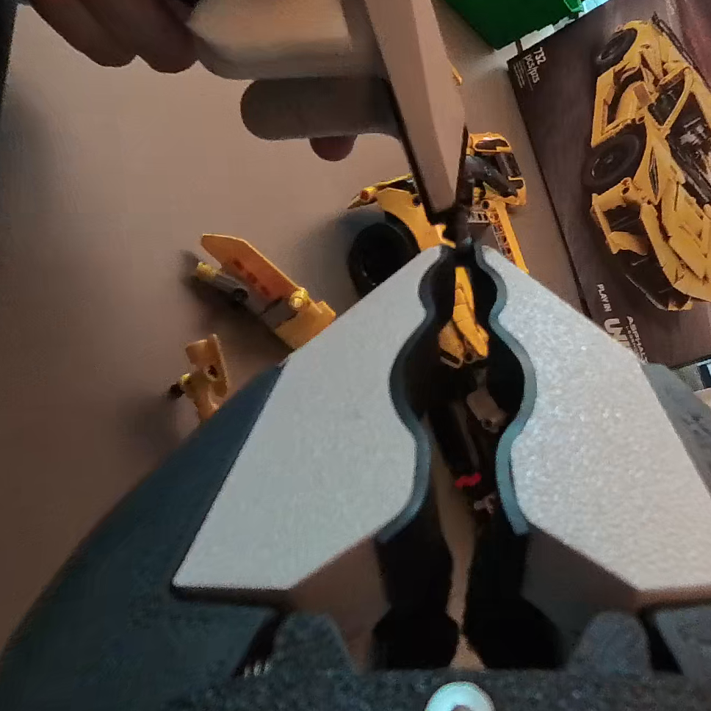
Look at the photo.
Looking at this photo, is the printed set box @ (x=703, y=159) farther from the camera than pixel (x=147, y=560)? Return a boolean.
True
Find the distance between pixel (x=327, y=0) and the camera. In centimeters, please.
14
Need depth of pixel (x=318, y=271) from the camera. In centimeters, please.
32
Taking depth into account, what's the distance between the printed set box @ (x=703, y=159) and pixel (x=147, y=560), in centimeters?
59
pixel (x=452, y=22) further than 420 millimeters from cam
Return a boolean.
True
